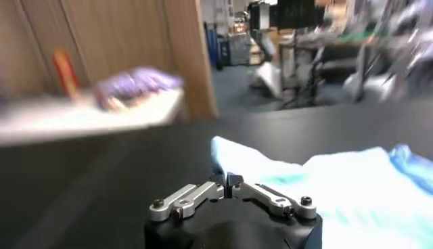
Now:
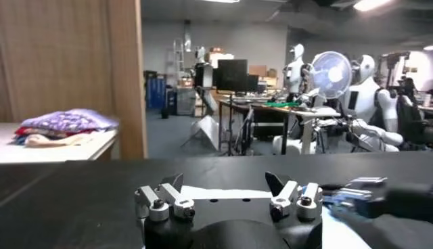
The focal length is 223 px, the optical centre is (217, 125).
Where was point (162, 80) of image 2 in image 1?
[212, 30]
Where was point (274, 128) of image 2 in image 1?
[344, 68]
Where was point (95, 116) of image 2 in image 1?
[159, 73]
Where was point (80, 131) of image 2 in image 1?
[148, 91]
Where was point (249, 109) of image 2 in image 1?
[318, 48]
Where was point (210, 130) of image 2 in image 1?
[271, 78]
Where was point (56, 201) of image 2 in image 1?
[143, 167]
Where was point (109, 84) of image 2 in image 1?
[167, 38]
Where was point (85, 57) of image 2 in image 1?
[139, 12]
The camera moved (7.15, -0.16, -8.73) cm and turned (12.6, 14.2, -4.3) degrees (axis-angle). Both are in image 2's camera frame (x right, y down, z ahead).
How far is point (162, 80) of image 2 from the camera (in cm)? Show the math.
Same point in image 1: (212, 30)
Lens distortion: small
Without the rotation = (212, 30) rotated by (-12.6, -14.2, 4.3) degrees = (163, 80)
Shift in x = 163 - 162 = 1 px, too small to triangulate
Estimated depth ≈ 764.6 cm
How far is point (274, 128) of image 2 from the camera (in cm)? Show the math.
Same point in image 1: (344, 68)
Lens distortion: small
Without the rotation = (344, 68) rotated by (-12.6, -14.2, 4.3) degrees = (278, 128)
Shift in x = 278 - 274 = 4 px, too small to triangulate
Estimated depth ≈ 409.9 cm
